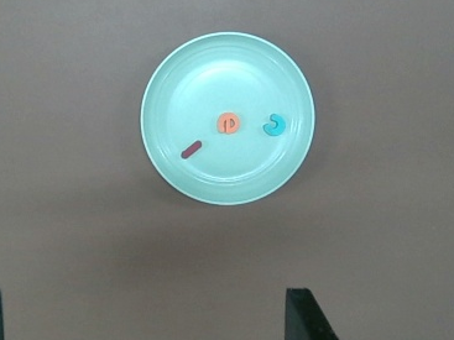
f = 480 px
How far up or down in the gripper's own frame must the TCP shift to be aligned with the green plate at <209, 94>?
Up: 2.1 in.
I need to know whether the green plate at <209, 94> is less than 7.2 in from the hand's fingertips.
No.
